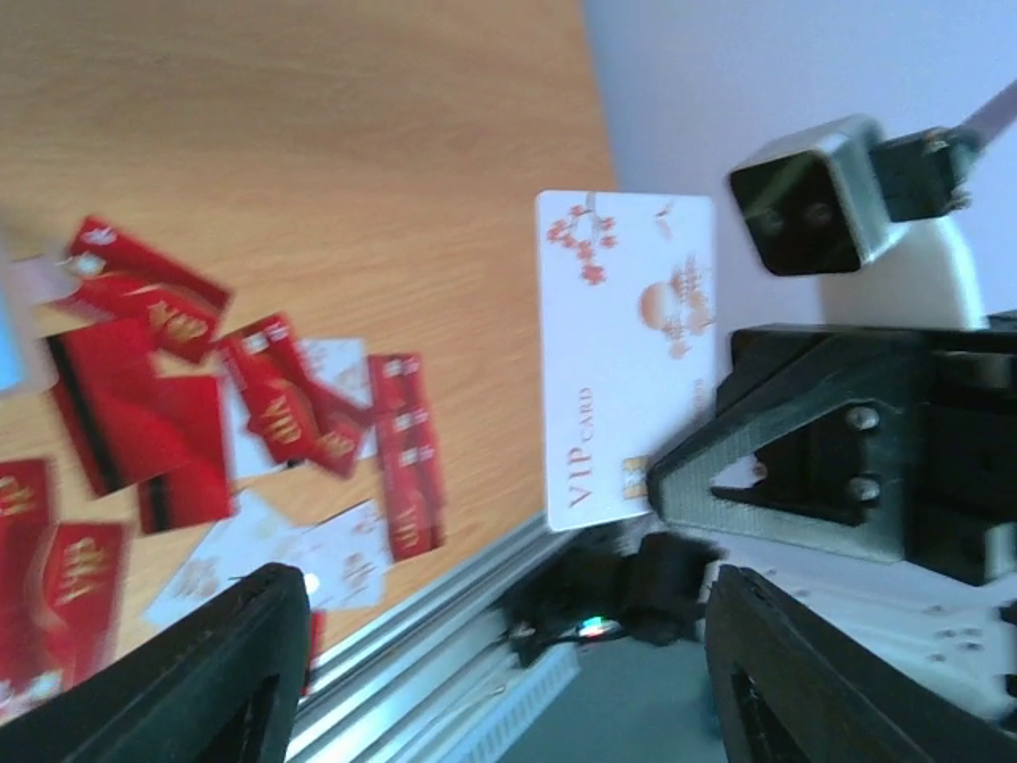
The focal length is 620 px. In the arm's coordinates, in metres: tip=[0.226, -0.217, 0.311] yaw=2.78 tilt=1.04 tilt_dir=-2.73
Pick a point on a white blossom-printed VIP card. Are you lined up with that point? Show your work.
White blossom-printed VIP card: at (623, 258)
Spot straight below the gripper: (4, 526)
Gap right in the image: about 0.057 m
Gap up in the image: about 0.075 m
Image right, in the arm's axes = (cos(yaw), sin(yaw)) = (cos(2.78), sin(2.78)) = (-0.935, 0.354)
Image up, in the arm's axes = (-sin(yaw), cos(yaw)) = (-0.354, -0.935)
Move = gap right * image right + gap up * image up = 0.057 * (-0.935, 0.354) + 0.075 * (-0.354, -0.935) = (-0.080, -0.050) m
New position = tip + move = (0.226, -0.217) + (-0.080, -0.050) = (0.146, -0.267) m
Distance to move = sqrt((-0.080)^2 + (-0.050)^2) = 0.094 m
Lined up (within 0.02 m)? 0.094 >= 0.02, so no
